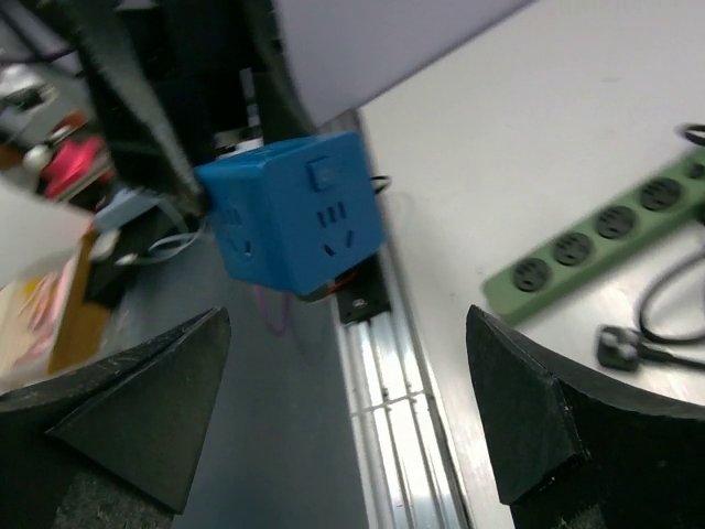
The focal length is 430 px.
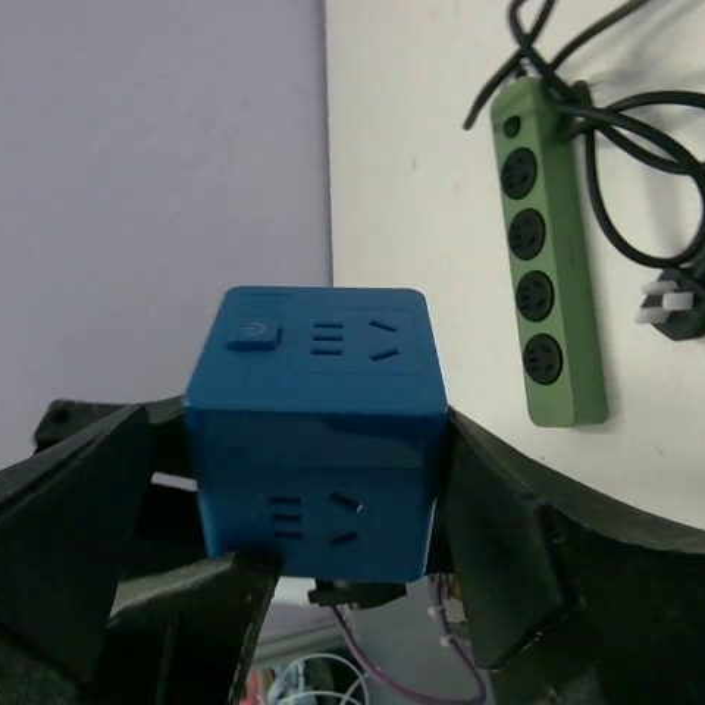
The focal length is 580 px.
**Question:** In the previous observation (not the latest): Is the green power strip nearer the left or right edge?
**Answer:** right

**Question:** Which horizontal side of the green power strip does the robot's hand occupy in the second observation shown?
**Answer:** left

